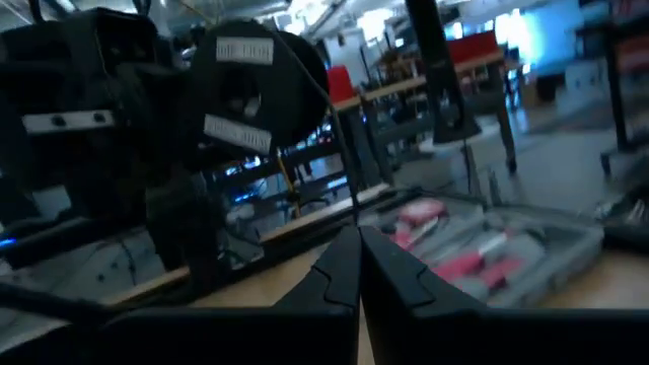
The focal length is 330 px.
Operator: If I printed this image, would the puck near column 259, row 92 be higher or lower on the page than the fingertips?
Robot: higher
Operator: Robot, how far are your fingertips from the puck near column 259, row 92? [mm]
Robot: roughly 97 mm
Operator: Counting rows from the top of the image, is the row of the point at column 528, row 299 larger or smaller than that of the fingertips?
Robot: larger
